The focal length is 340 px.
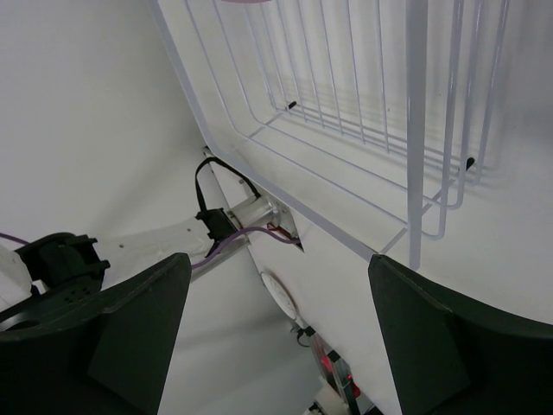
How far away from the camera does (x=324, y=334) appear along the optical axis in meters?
0.931

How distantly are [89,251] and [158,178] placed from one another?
485 mm

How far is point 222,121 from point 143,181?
1.152 ft

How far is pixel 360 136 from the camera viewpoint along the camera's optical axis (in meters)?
0.360

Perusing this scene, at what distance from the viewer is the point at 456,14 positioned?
0.706 feet

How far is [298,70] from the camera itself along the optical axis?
1.279 ft

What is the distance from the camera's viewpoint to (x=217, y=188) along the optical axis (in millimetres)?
1050

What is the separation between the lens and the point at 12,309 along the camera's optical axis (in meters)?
0.400

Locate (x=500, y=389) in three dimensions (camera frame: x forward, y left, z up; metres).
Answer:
(0.061, -0.040, -0.032)

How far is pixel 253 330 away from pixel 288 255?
760 mm

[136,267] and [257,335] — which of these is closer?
[136,267]

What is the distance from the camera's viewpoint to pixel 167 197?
3.194 feet

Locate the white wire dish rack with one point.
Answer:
(345, 103)

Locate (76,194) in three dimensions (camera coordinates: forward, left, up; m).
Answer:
(0.839, 0.514, 0.044)

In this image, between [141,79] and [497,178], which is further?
[141,79]

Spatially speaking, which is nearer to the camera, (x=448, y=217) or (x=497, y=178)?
(x=497, y=178)

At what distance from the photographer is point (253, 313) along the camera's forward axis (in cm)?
139.8

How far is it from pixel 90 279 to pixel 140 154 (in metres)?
0.506
